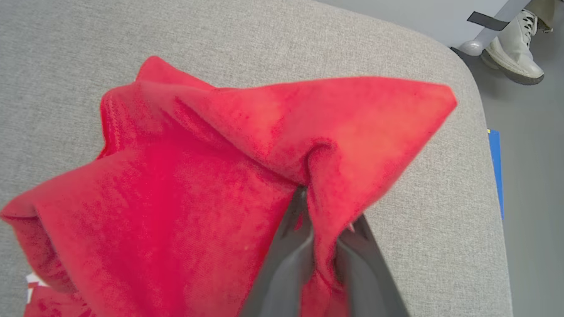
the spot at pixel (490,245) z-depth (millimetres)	259
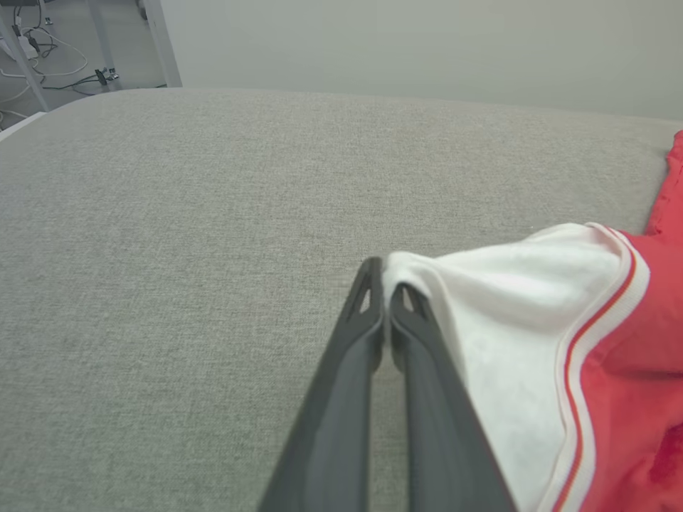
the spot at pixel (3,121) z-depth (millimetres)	1132
